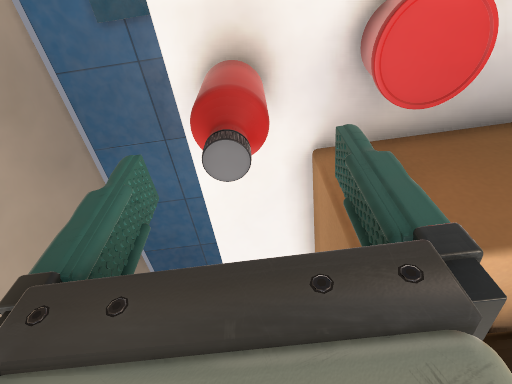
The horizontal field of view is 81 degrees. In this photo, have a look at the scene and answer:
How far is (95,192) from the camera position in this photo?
121mm

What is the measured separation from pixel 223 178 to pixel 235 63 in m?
0.165

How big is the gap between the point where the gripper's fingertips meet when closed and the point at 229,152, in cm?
7.2

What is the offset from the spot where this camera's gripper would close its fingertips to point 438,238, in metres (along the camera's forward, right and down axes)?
(-0.077, 0.054, 0.026)

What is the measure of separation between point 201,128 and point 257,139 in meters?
0.051

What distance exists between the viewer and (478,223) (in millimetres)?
266

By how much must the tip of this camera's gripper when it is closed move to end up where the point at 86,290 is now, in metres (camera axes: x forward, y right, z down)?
(-0.085, -0.031, 0.037)

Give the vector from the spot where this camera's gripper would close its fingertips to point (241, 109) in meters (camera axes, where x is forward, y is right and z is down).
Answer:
(0.102, -0.005, -0.056)

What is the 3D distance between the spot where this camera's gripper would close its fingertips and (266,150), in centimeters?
27.5

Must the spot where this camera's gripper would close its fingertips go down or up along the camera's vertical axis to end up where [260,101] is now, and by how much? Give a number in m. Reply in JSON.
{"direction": "up", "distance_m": 0.068}

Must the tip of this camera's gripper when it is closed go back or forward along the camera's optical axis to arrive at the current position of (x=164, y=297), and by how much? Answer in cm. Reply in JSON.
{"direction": "back", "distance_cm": 8.9}

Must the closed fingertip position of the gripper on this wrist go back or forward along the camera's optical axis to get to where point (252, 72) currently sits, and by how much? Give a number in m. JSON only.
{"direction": "forward", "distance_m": 0.179}

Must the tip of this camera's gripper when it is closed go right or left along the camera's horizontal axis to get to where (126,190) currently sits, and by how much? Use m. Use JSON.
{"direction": "left", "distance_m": 0.046}

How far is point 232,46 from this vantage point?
13.57 inches

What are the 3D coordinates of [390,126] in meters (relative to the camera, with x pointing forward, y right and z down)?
(0.408, 0.184, -0.090)

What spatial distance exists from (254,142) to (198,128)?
0.052 metres

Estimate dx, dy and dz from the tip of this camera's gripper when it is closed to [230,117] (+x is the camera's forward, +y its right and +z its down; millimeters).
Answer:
(97, -14, -48)

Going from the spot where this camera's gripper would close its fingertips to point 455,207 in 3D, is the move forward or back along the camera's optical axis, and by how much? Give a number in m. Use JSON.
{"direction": "forward", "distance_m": 0.133}

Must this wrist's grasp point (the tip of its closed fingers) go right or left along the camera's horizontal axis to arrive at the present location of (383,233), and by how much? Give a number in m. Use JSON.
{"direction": "right", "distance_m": 0.045}

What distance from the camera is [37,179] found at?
93.0 cm
